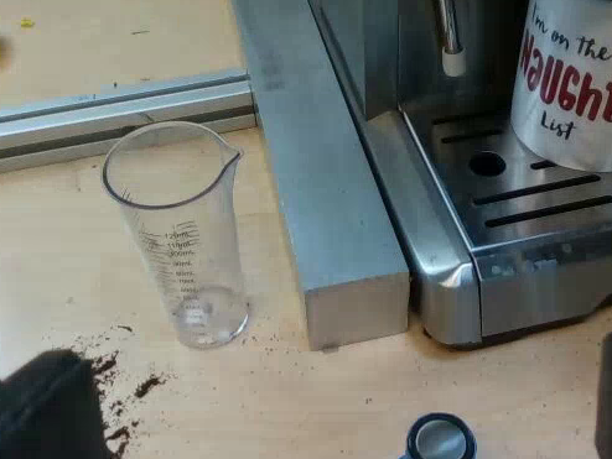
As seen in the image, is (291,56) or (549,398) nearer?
(549,398)

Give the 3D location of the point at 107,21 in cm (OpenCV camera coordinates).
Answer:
(-15.6, -16.4, 59.9)

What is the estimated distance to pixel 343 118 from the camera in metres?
0.43

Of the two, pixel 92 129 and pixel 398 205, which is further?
pixel 92 129

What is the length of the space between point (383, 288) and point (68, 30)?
371mm

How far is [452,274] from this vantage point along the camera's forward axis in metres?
0.34

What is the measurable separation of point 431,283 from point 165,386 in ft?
0.47

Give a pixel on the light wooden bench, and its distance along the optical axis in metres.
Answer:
[292,411], 0.363 metres

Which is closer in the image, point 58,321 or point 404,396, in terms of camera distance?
point 404,396

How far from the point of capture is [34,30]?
23.54 inches

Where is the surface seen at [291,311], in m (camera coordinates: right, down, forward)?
(-0.008, 0.044, 0.403)

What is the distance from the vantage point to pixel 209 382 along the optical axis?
37.8cm

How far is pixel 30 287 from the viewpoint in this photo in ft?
1.41

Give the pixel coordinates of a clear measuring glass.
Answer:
(176, 231)

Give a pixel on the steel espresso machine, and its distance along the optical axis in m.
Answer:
[418,201], 0.377 m

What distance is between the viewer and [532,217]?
1.197 feet

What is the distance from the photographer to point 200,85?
0.50 metres

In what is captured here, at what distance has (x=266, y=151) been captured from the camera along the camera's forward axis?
0.43m

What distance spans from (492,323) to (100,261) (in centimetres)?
22.5

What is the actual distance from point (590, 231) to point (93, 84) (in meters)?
0.36
